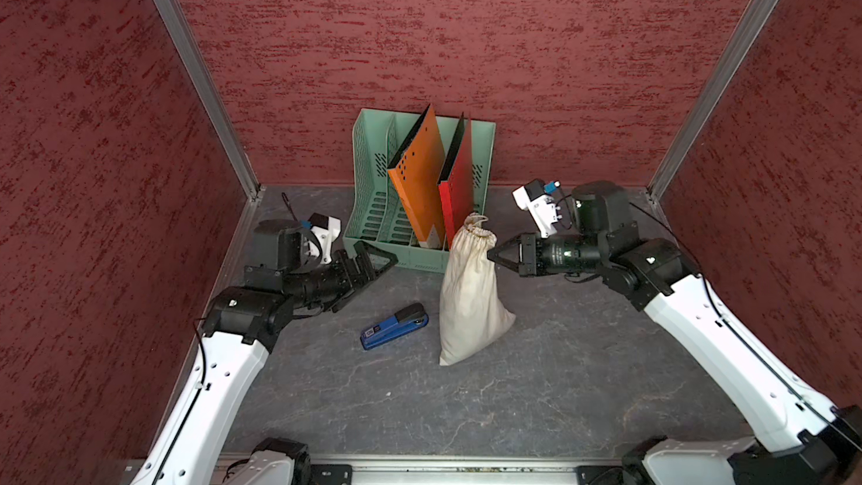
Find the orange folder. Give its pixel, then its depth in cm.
(419, 167), 93.3 cm
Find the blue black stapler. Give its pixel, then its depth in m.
(412, 317), 0.948 m
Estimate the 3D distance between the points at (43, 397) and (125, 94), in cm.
50.8
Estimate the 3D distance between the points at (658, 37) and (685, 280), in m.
0.671
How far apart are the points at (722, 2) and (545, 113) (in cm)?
40.7
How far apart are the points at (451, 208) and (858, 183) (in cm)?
67.2
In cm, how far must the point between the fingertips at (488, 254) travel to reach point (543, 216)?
11.2
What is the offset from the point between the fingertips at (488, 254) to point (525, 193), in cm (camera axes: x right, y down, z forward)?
5.0, -9.6, -4.4
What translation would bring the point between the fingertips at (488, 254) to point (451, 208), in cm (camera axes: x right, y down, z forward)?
-5.5, -8.4, 17.4
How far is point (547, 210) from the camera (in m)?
0.642
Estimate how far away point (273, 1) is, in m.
0.864
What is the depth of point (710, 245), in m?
1.037
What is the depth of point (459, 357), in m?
0.844
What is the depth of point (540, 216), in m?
0.638
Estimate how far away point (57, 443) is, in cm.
63.2
